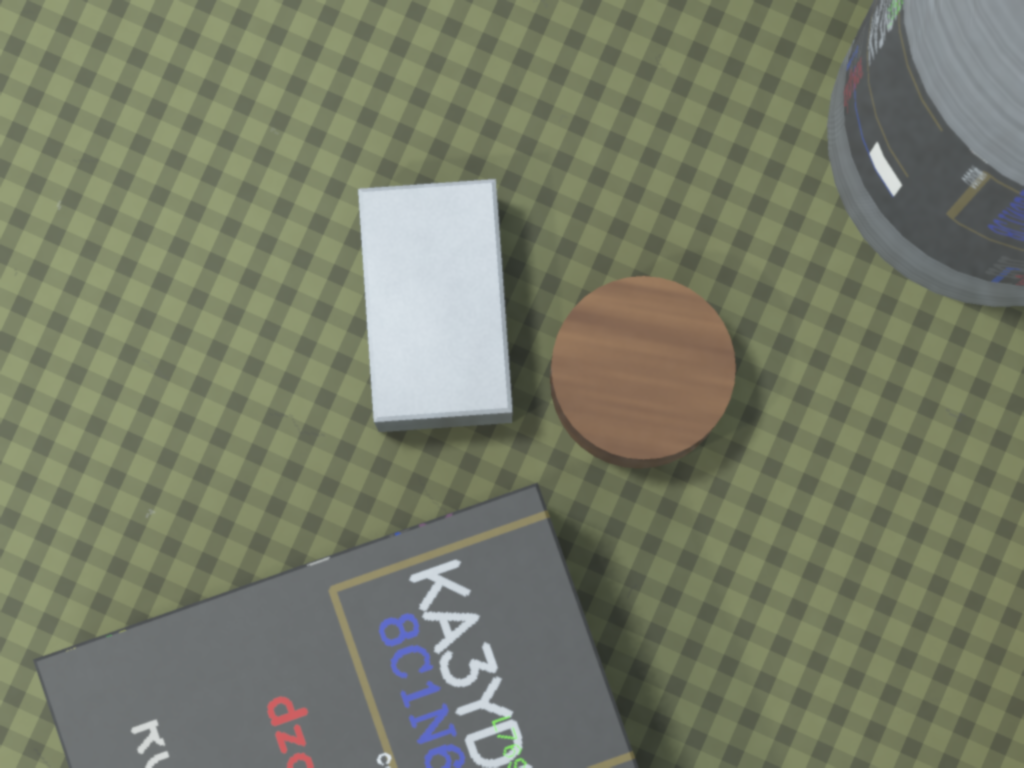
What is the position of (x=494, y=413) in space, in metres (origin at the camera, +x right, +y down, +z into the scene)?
(-0.004, 0.007, 0.769)

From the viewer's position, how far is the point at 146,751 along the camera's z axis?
72.7cm

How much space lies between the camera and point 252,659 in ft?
2.393

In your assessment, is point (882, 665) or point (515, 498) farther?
point (882, 665)

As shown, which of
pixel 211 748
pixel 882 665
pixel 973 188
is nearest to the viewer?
pixel 973 188

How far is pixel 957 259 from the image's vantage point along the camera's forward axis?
0.748 m

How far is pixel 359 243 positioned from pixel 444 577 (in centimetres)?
10.9

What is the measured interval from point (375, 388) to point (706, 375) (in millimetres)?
80

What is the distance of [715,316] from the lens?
30.35 inches

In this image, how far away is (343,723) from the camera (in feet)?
2.388

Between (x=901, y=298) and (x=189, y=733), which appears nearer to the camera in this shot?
(x=189, y=733)

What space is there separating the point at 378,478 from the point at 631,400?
7.1cm

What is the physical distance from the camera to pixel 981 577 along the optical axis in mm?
794

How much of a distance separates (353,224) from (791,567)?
13.9cm

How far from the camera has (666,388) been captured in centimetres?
76.9

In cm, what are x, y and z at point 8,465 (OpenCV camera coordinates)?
(-12.6, 2.0, 79.6)

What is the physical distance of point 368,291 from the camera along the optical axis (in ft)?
2.529
